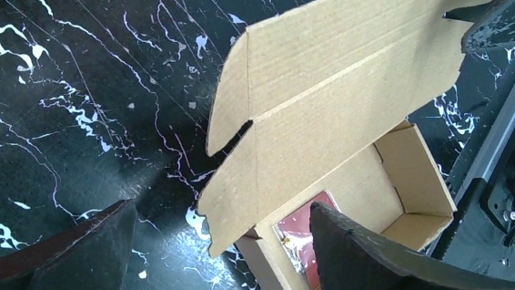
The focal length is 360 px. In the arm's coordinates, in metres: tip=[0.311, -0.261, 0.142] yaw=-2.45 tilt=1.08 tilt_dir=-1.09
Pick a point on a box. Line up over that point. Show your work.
Box: at (342, 98)
Going straight down, the gripper lands at: (199, 212)
Error right in the image: about 0.086 m
Error up in the image: about 0.071 m
Image right, in the arm's axes = (cos(yaw), sin(yaw)) = (cos(-2.45), sin(-2.45)) = (-0.770, -0.638)
Image up, in the arm's axes = (-sin(yaw), cos(yaw)) = (0.638, -0.770)
Move = error right * image right + error up * image up = 0.086 * (-0.770, -0.638) + 0.071 * (0.638, -0.770) = (-0.021, -0.110) m
Goal = tip + move = (0.311, -0.261) + (-0.021, -0.110) = (0.290, -0.371) m
Length of the move = sqrt((-0.021)^2 + (-0.110)^2) = 0.112 m
Lined up already (within 0.02 m)? 0.112 >= 0.02, so no
